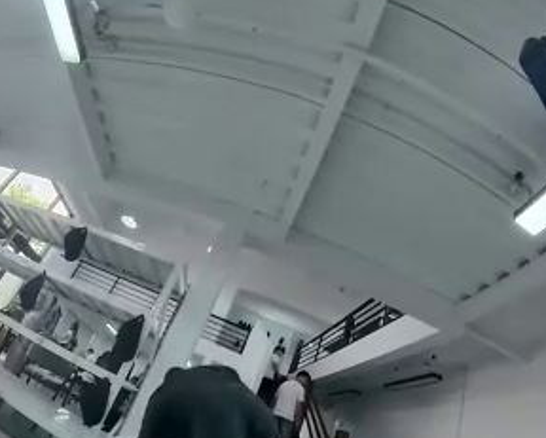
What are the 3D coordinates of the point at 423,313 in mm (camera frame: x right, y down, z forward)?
(1551, 865, 2702)

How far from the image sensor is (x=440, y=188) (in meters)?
2.077

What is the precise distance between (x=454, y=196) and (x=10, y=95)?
417.2cm

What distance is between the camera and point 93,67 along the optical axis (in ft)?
6.670

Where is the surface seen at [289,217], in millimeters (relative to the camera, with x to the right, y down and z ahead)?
(138, -19, 2529)

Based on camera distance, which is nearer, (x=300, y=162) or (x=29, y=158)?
(x=300, y=162)

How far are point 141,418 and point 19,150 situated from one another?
3581mm

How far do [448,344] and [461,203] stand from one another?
2.381m

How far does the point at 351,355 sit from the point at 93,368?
4.397 meters

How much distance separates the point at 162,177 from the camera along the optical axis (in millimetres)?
2866

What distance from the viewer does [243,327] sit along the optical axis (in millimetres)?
8559

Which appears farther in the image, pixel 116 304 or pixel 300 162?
pixel 300 162

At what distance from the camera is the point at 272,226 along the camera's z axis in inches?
109.77

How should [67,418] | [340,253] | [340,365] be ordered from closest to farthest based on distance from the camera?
1. [67,418]
2. [340,253]
3. [340,365]

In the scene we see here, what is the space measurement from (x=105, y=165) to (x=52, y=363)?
2.028 m

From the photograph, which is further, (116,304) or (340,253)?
(340,253)

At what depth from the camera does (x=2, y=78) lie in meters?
2.156

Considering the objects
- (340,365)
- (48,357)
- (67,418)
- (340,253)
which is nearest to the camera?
(67,418)

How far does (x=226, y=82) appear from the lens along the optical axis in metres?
1.984

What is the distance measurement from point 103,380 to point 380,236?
245.2cm

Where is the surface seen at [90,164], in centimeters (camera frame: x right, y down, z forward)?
(-193.5, -70.5, 281.0)

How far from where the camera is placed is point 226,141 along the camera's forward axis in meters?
2.354

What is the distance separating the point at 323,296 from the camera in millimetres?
7668
